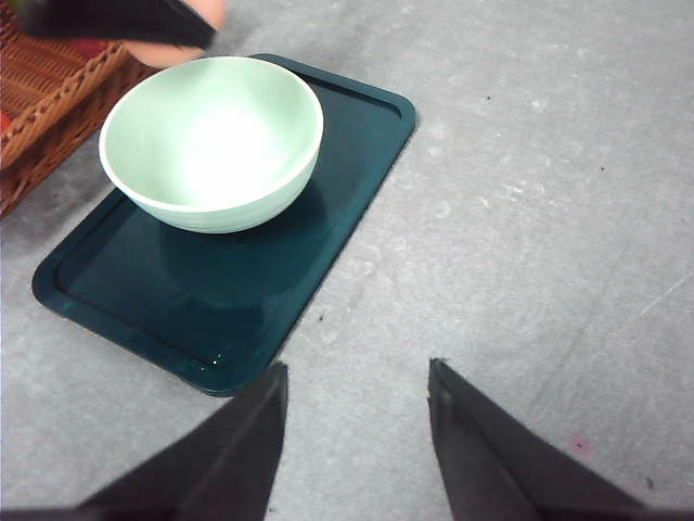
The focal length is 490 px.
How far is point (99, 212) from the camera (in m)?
0.338
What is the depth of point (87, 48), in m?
0.374
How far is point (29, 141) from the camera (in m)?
0.303
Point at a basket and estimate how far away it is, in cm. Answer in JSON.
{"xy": [59, 94], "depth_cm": 31.6}
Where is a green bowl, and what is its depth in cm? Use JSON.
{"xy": [210, 145], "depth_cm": 34.9}
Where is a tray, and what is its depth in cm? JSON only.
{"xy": [208, 306], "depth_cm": 30.0}
